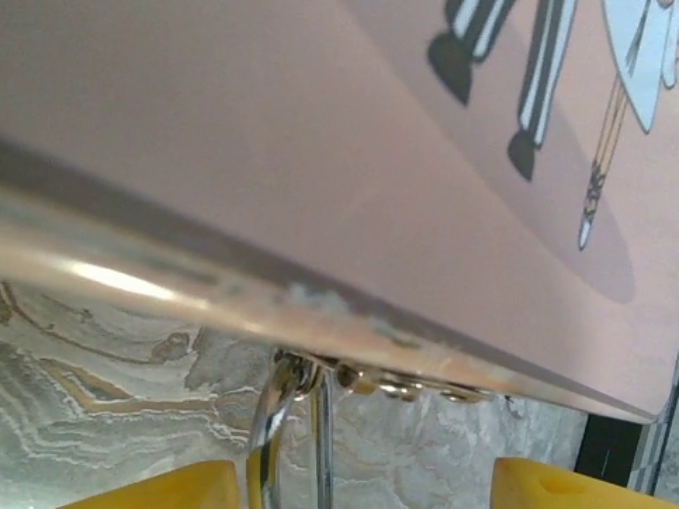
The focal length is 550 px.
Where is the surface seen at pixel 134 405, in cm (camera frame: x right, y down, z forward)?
(-4.5, 3.3, 12.0)

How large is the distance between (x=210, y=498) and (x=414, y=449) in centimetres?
15.9

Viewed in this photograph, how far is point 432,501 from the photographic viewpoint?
24.2cm

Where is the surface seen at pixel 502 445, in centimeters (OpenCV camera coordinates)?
(9.1, 10.6, 30.0)

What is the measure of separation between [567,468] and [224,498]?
1.361 ft

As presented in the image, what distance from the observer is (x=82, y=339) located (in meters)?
0.109

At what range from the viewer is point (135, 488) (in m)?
0.077

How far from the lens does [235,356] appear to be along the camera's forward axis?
14.0 centimetres

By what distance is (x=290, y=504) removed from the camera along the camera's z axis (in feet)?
0.545

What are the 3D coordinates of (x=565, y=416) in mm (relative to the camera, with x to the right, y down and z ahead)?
(166, 119, 392)

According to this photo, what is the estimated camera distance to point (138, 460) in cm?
12.3

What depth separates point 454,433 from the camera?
0.249m

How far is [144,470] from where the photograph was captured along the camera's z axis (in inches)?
4.88

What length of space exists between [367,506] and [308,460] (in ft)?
0.158

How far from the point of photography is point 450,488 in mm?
255

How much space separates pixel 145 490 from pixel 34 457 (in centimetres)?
4.2

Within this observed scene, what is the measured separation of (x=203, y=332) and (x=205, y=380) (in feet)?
0.041
